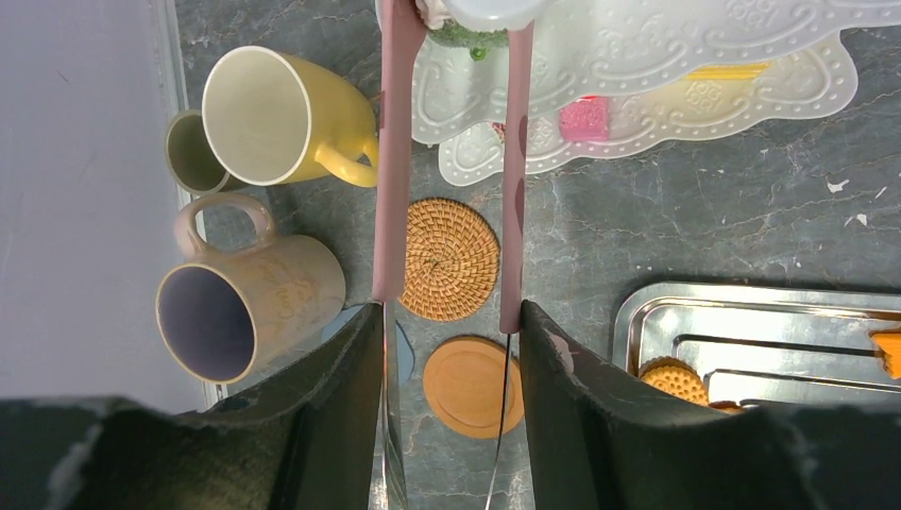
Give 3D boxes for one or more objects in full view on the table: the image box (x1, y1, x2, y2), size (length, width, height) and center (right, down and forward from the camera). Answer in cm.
yellow mug: [202, 46, 378, 187]; [10.8, 7.9, 10.3]; [-8.7, -9.2, 31.8] cm

